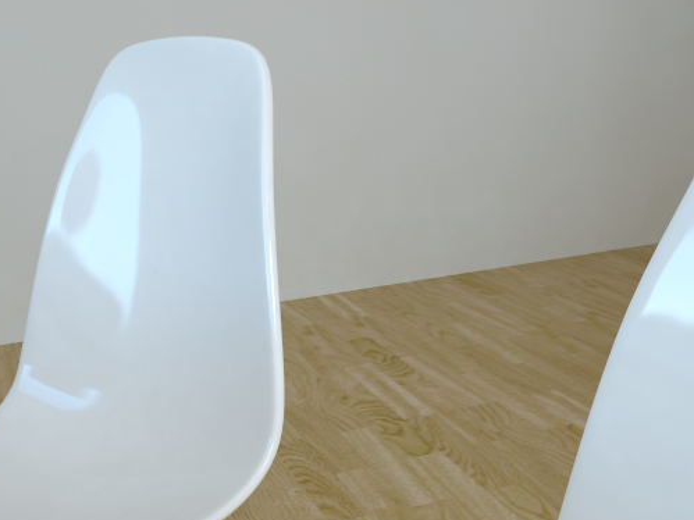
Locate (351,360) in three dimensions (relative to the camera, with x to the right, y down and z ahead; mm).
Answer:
(13, 263, 3223)

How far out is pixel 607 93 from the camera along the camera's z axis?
4.14m

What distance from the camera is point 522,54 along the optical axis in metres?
4.02

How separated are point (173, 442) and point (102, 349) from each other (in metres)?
0.16

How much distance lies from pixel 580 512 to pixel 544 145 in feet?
11.3

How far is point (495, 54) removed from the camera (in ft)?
13.1

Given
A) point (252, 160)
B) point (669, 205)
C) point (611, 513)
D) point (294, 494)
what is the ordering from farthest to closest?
1. point (669, 205)
2. point (294, 494)
3. point (252, 160)
4. point (611, 513)

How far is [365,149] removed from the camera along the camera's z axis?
392cm

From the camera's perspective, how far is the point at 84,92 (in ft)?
11.9

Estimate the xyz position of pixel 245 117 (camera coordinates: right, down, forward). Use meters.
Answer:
(-0.10, -0.14, 1.25)

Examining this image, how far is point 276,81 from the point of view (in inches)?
149

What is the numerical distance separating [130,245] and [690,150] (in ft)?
10.7

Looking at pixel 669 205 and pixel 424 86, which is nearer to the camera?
pixel 424 86

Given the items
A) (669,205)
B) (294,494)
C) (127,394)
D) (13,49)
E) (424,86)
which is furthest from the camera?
(669,205)

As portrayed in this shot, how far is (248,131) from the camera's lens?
49.0 inches

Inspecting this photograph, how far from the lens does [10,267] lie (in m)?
3.66

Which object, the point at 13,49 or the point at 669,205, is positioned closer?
the point at 13,49

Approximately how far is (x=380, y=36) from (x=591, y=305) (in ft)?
3.53

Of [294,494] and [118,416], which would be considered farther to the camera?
[294,494]

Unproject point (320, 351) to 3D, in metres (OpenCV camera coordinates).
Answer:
(-0.07, 0.25, 3.34)

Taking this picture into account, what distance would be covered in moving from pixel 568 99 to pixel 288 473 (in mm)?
2061

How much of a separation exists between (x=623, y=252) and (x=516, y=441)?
1.81 meters

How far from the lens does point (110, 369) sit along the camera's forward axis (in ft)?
4.56
